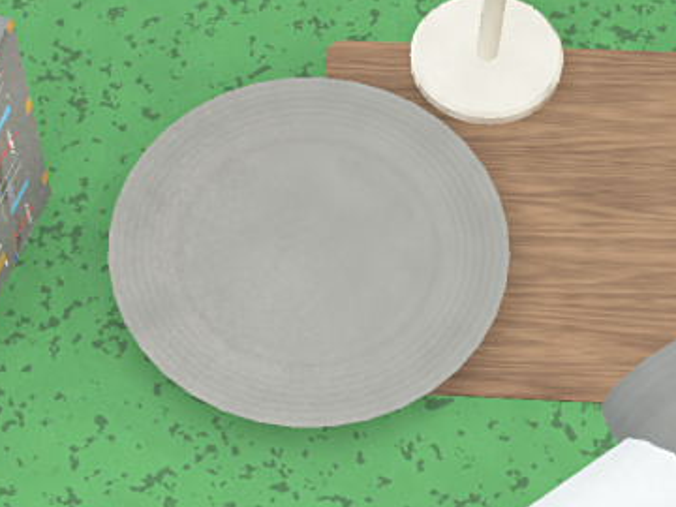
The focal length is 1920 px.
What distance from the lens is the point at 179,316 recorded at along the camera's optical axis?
1.251m

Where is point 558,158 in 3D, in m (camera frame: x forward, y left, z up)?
(1.326, -0.150, 0.065)

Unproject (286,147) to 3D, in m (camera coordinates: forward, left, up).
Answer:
(1.320, 0.035, 0.073)

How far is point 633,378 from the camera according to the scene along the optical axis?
0.740 meters

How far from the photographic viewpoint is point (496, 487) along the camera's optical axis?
1.211 meters

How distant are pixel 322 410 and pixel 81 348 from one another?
166mm

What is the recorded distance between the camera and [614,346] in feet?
4.124

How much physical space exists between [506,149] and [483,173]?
3.6 centimetres

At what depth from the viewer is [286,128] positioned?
52.09 inches

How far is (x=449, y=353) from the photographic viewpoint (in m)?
1.238

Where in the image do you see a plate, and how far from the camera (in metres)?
[308, 252], 1.282 metres

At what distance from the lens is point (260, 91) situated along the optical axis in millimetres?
1333

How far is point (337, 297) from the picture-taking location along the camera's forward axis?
1266mm
